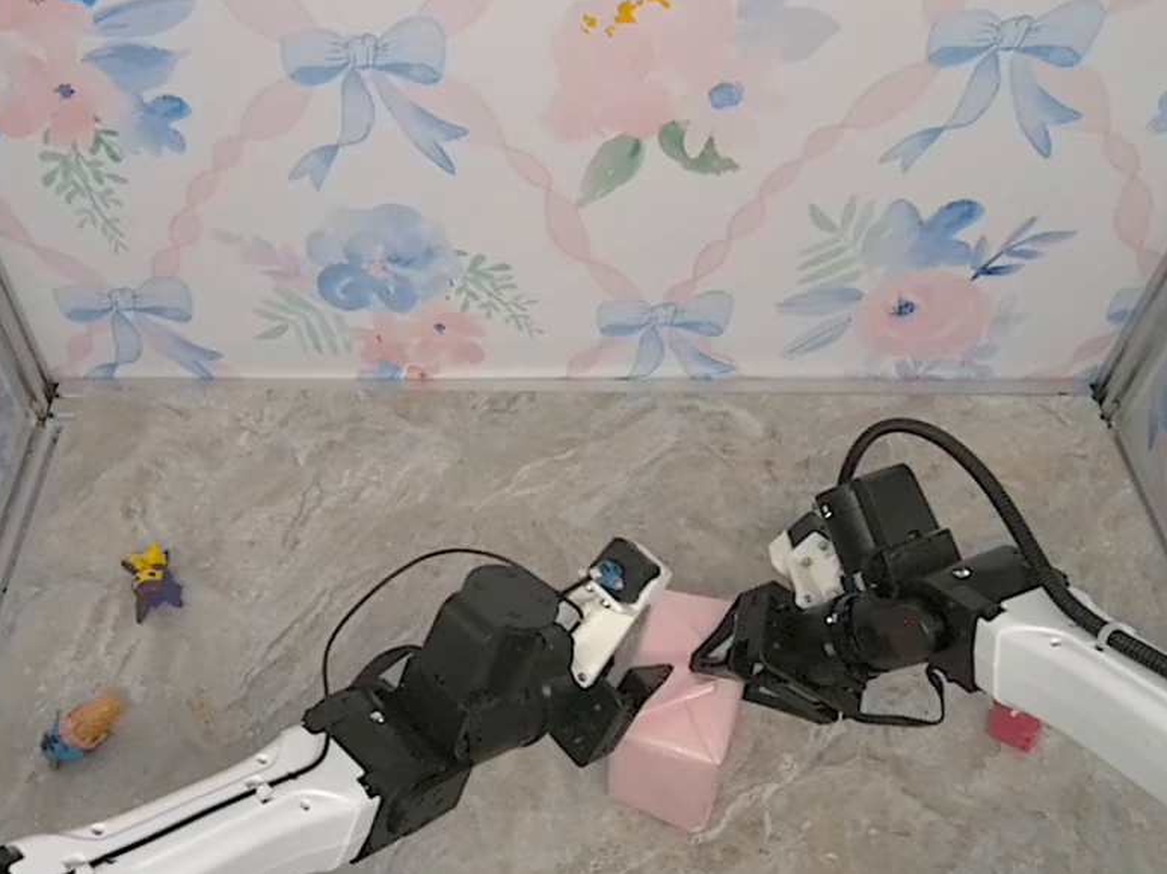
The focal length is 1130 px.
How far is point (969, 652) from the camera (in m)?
0.63
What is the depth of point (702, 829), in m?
0.92
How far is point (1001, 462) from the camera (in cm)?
119.6
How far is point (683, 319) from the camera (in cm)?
122.7
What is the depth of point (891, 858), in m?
0.91
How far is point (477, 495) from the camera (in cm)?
115.4
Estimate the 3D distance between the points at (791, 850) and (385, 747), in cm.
44.3
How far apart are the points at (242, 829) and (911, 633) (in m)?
0.39
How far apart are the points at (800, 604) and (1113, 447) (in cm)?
65.0
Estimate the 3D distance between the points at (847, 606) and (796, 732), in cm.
24.6
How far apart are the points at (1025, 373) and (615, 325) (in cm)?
48.2
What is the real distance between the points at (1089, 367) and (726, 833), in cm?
73.9
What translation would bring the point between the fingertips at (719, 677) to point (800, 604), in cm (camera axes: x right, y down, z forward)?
4.6, -6.3, -6.9
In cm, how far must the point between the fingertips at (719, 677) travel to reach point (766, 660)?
11.2
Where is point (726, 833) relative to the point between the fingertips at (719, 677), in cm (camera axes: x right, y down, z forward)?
1.4, 13.5, 4.1
